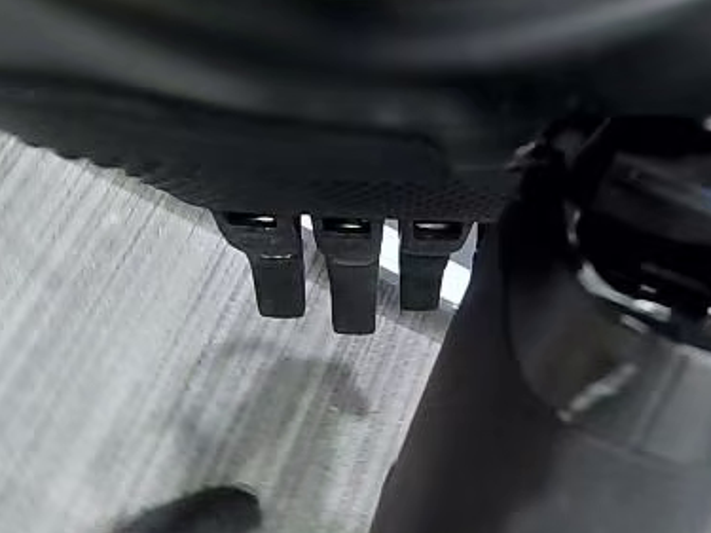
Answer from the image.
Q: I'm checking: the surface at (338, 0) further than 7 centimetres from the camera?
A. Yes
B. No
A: B
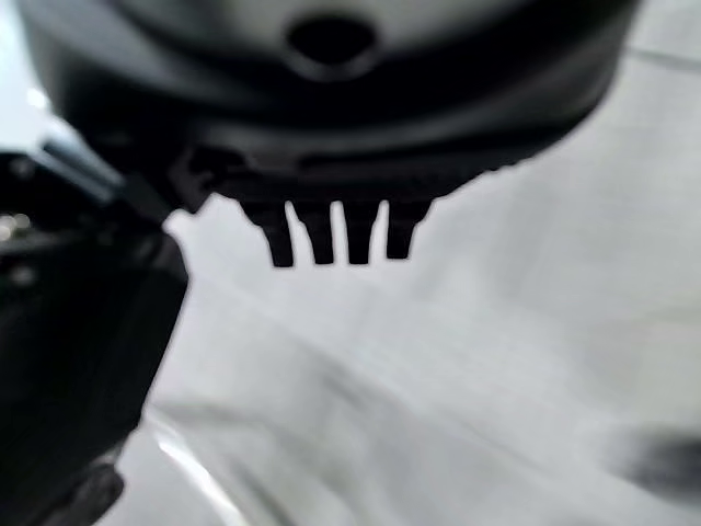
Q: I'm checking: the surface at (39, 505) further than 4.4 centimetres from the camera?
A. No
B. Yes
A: B
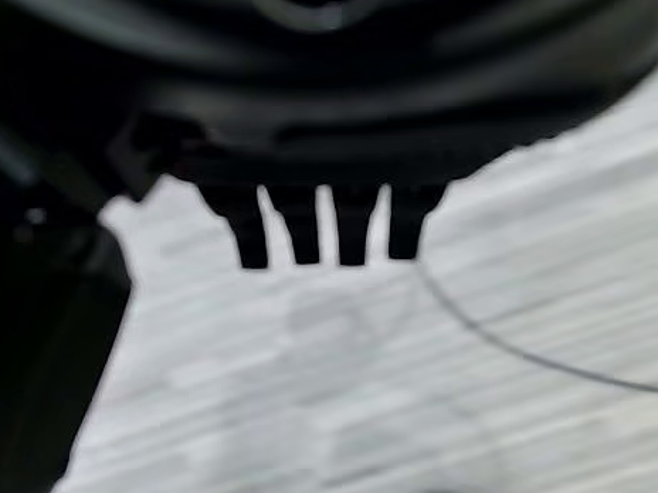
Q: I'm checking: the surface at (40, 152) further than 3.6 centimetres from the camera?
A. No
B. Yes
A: B
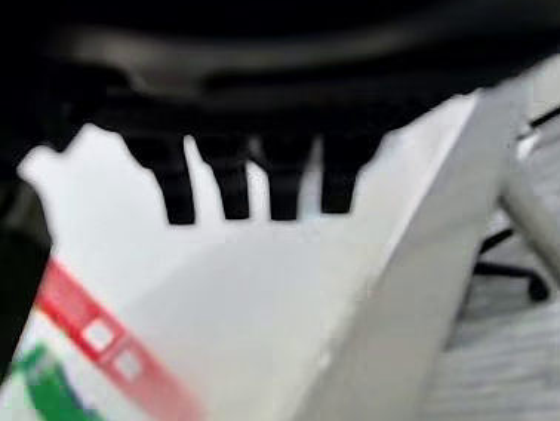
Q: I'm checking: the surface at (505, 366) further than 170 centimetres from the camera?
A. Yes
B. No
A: B
